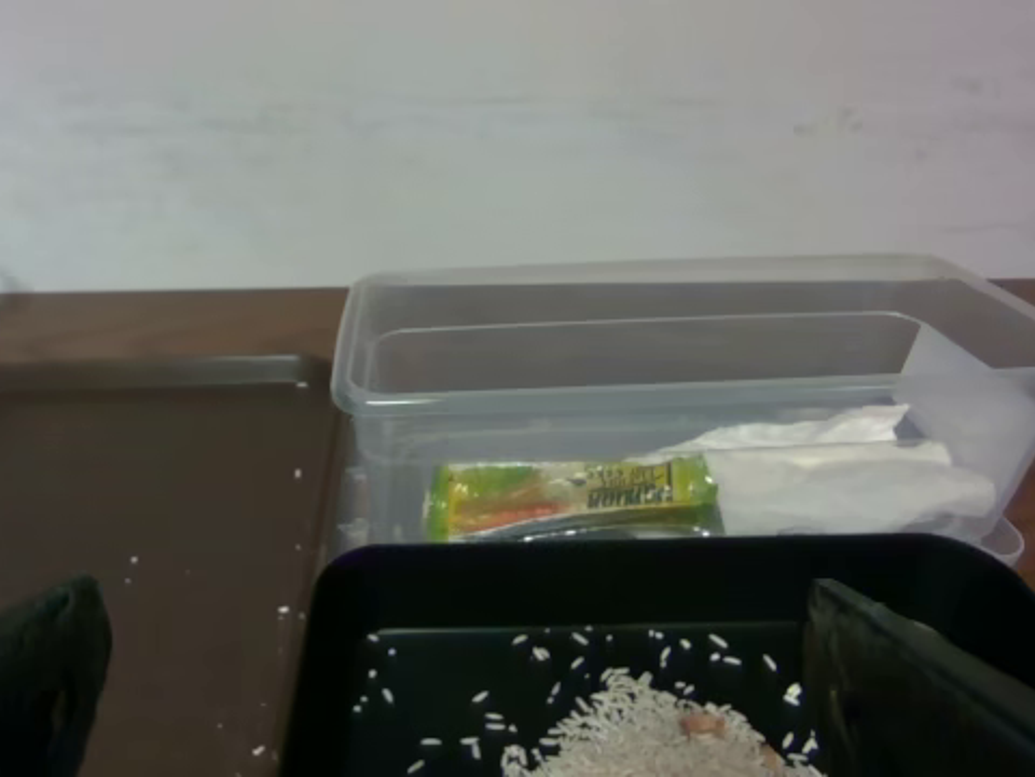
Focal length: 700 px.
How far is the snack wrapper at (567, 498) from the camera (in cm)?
32.7
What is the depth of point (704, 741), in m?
0.247
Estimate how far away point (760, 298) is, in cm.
38.8
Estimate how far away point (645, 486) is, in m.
0.326
